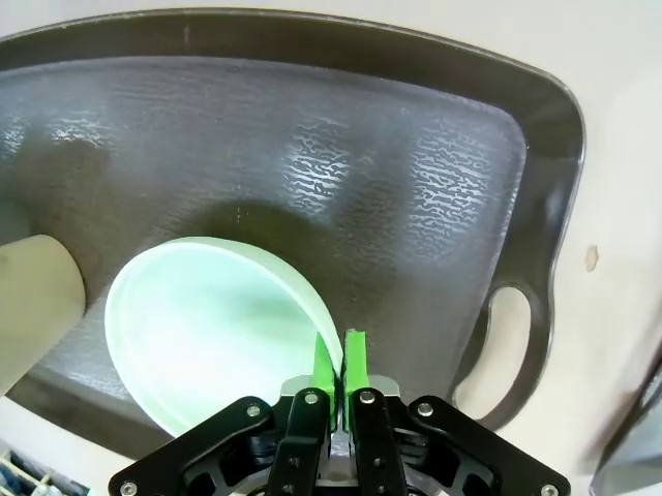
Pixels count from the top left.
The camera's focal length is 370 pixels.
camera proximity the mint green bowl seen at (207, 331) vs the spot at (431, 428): The spot at (431, 428).
